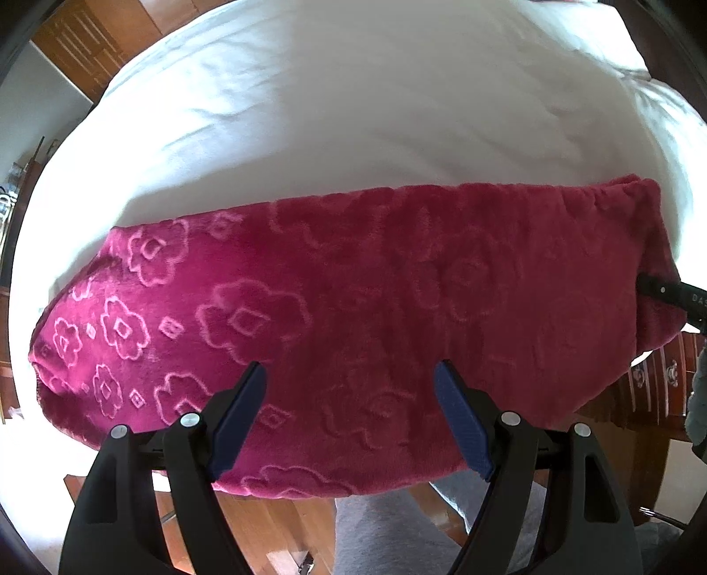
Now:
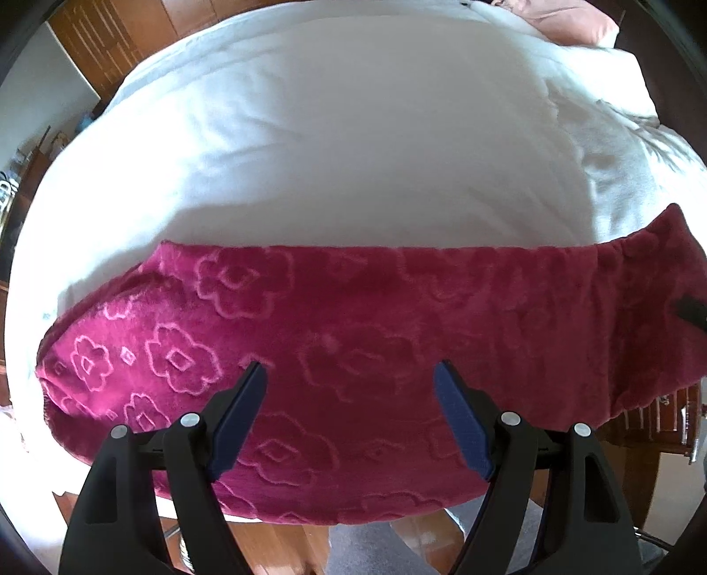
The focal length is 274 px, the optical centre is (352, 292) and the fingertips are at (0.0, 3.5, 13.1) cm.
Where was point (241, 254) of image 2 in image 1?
[157, 228]
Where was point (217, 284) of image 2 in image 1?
[140, 257]
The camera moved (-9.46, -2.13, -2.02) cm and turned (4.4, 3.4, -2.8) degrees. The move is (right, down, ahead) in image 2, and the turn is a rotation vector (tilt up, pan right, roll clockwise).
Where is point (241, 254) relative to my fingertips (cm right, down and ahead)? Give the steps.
In image 1: (157, 228)
Lens distortion: too large to triangulate
Depth ≈ 20.9 cm
Right of the camera ≈ -9.1 cm
Down from the camera ≈ -3.1 cm
From the fingertips = (right, down, depth) − fingertips = (-9.1, -3.1, 20.9) − (0.0, 3.5, 13.1) = (-9.1, -6.6, 7.8) cm
Between the fingers? no
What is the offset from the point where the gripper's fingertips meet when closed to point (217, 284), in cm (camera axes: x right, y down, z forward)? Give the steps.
In image 1: (140, 257)
Lens distortion: too large to triangulate
Depth ≈ 21.0 cm
Right of the camera ≈ -11.4 cm
Down from the camera ≈ -0.7 cm
From the fingertips = (right, down, depth) − fingertips = (-11.4, -0.7, 21.0) − (0.0, 3.5, 13.1) = (-11.4, -4.2, 7.9) cm
Between the fingers? no
